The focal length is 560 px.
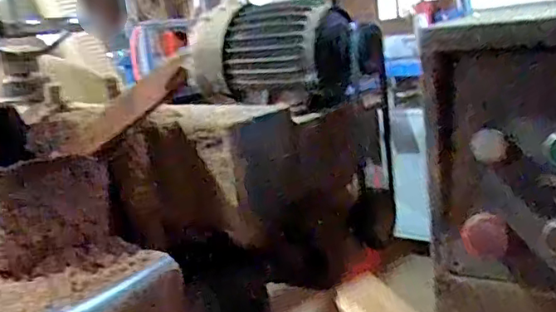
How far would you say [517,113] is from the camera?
456 mm

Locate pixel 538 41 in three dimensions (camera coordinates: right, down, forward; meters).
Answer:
(0.204, -0.089, 0.437)

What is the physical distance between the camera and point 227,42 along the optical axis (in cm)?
89.6

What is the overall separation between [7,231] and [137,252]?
0.13m

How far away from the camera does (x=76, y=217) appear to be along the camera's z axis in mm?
591

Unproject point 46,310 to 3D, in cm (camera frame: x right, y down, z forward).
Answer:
(-20.5, 13.7, 49.6)

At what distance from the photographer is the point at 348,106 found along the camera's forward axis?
0.82 m

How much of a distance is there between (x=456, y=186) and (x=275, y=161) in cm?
35.6

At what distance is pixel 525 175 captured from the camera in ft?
1.51

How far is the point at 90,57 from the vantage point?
61.83 inches

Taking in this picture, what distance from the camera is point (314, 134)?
82.2 cm

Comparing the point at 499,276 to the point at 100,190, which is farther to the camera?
the point at 100,190

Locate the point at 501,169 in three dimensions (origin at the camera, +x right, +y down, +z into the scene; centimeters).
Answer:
(18.8, 1.2, 47.0)

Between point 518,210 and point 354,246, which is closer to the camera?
point 518,210

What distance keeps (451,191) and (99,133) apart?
14.53 inches

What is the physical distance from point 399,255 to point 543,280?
0.43m

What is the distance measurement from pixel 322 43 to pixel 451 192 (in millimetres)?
376

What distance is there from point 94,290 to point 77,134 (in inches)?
6.97

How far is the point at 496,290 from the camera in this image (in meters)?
0.49

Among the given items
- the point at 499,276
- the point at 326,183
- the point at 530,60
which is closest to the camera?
the point at 530,60

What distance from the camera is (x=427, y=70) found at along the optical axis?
19.04 inches

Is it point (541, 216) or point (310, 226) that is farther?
point (310, 226)

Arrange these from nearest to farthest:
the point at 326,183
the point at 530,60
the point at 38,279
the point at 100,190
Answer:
the point at 530,60
the point at 38,279
the point at 100,190
the point at 326,183
